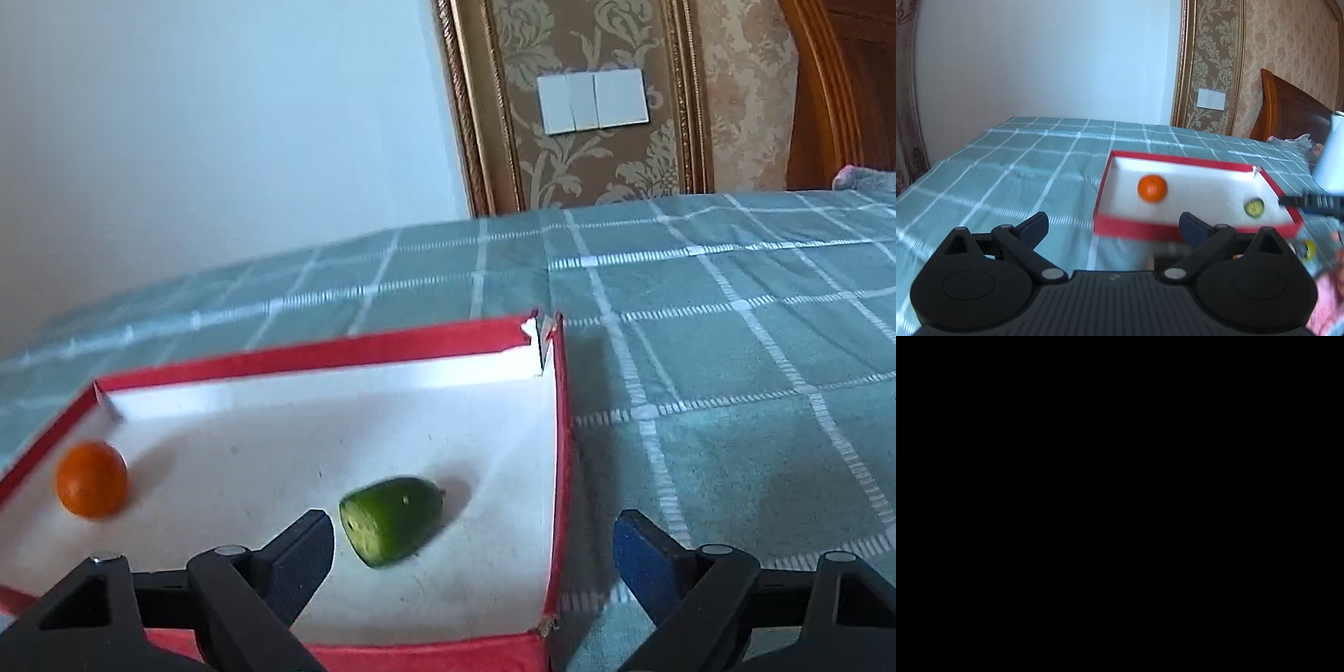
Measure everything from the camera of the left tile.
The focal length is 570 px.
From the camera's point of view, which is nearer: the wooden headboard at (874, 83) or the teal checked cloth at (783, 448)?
teal checked cloth
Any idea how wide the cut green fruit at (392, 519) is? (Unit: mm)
40
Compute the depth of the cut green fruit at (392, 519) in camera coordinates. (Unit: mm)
202
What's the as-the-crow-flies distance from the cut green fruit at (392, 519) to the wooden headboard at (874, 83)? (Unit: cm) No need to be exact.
116
